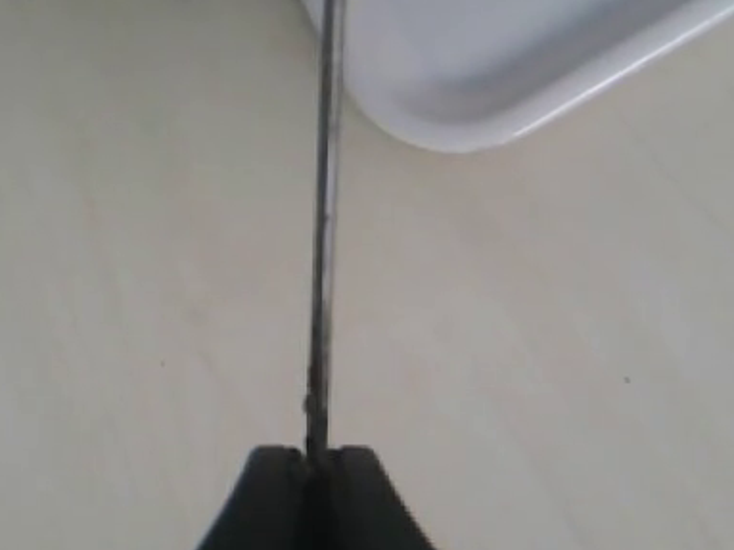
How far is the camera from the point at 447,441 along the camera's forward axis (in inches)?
8.22

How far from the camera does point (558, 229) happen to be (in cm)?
20.7

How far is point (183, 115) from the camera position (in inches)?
9.72

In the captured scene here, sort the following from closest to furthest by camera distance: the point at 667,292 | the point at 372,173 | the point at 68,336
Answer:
the point at 667,292, the point at 372,173, the point at 68,336

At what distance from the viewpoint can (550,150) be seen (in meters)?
0.210

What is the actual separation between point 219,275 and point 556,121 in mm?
89

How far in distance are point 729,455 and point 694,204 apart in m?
0.050

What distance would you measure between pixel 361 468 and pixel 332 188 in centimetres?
12.4

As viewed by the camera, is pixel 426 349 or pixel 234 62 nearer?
pixel 426 349

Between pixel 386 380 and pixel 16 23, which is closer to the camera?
pixel 386 380

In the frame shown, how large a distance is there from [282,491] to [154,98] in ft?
0.565

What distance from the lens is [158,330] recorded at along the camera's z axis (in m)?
0.240

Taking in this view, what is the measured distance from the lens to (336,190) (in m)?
0.226

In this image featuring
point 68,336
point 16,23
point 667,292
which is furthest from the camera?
point 16,23

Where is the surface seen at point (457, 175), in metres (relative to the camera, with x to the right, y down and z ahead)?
(0.020, -0.023, 0.216)

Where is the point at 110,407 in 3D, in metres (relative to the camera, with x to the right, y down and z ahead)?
(-0.067, 0.034, 0.242)

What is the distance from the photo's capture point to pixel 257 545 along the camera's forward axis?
9.1cm

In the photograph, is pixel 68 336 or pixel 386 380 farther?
pixel 68 336

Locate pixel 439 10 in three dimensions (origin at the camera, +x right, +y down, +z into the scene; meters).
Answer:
(0.017, -0.062, 0.223)

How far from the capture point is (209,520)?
0.746ft

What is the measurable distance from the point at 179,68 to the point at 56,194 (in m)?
0.050

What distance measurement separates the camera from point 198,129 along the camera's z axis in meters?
0.245

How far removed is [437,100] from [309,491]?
0.131 metres
